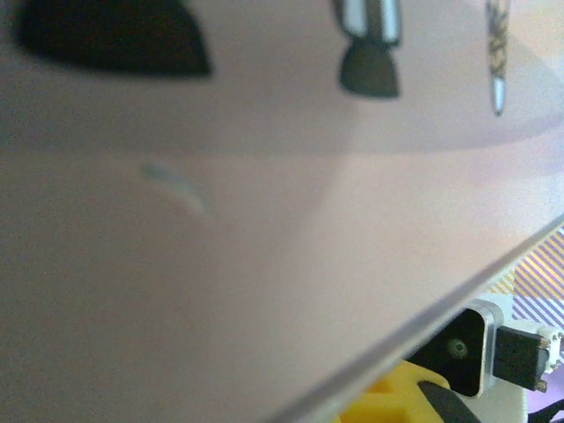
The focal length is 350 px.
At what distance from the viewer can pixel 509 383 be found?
0.151 m

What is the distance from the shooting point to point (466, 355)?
15.5 cm

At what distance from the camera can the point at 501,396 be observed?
152 millimetres

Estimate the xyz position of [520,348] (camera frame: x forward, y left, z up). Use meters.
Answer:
(0.148, -0.105, -0.059)

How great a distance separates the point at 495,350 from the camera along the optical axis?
0.504 feet

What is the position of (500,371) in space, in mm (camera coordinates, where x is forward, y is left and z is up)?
(151, -99, -70)

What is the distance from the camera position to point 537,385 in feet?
0.476

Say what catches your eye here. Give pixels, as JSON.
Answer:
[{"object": "blurry smooth pink box", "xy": [264, 264]}]

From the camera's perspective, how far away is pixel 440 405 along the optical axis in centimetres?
5.7

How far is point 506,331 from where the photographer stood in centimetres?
15.1

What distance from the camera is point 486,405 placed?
15.3cm
